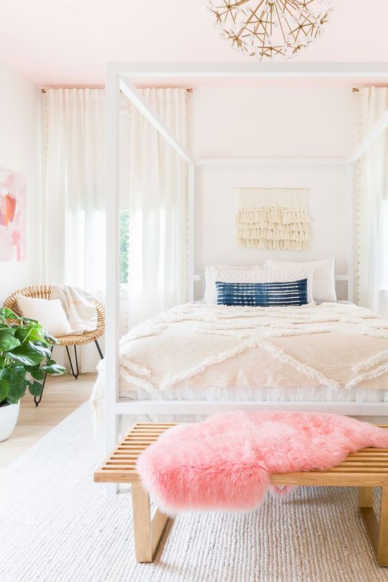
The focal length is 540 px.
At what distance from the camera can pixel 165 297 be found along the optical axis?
4.65 metres

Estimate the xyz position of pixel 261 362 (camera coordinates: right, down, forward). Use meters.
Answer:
(0.29, 0.31, 2.28)

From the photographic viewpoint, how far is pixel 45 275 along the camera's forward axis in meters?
4.72

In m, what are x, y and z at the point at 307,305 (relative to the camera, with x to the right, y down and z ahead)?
(0.80, 0.10, 3.81)

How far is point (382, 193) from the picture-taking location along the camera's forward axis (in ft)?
14.6

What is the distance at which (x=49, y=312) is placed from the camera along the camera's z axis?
4078 mm

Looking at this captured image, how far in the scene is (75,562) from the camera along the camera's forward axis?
5.75 feet

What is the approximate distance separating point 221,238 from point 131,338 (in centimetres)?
238

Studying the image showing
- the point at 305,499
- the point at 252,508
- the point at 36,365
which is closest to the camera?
the point at 252,508

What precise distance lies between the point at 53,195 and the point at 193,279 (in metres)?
1.44

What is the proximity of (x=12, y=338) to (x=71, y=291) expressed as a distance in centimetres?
147

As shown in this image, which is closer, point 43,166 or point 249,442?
point 249,442

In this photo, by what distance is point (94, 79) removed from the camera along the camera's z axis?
4473 millimetres

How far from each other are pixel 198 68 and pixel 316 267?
235 centimetres

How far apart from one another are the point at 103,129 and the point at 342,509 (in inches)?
147

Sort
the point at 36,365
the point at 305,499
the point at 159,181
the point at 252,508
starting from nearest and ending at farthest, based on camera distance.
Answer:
the point at 252,508 → the point at 305,499 → the point at 36,365 → the point at 159,181

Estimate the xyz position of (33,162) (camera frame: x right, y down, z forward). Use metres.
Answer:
(-1.40, -1.12, 4.68)

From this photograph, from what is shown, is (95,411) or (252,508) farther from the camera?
(95,411)

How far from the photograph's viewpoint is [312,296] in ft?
13.6

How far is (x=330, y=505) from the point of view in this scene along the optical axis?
7.07 ft

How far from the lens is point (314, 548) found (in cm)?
183

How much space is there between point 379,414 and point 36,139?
12.4 feet

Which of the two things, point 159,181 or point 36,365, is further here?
point 159,181
